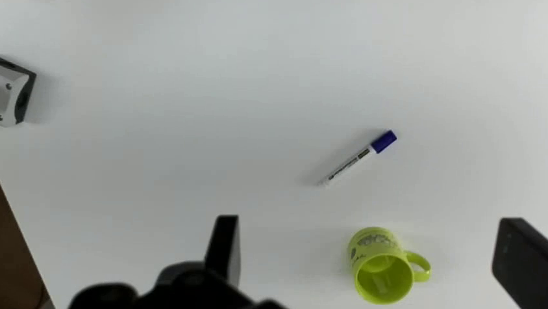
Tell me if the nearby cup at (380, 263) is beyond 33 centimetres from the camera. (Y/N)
Y
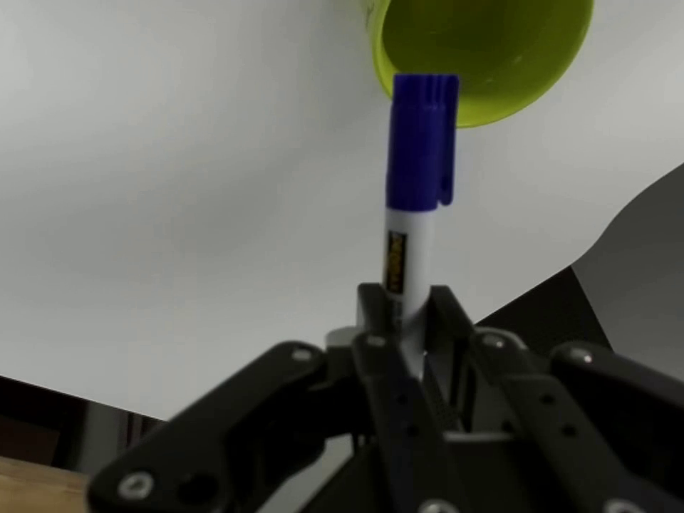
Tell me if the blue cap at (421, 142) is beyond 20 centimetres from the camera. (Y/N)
N
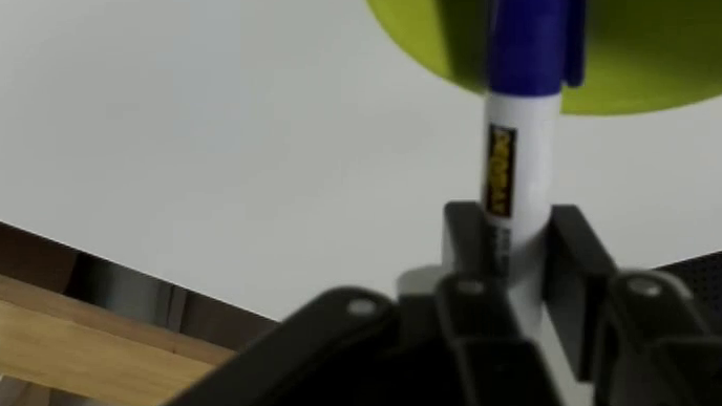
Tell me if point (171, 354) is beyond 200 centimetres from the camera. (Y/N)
N
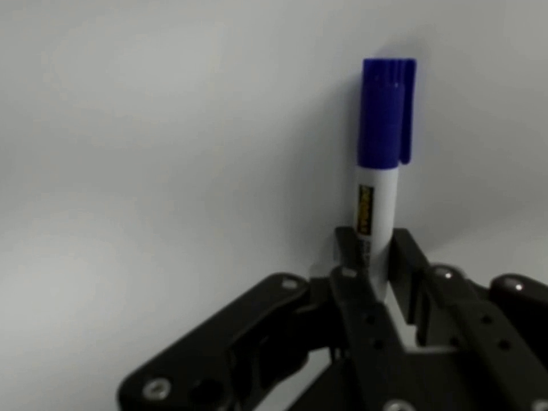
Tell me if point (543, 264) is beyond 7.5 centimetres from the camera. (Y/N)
Y
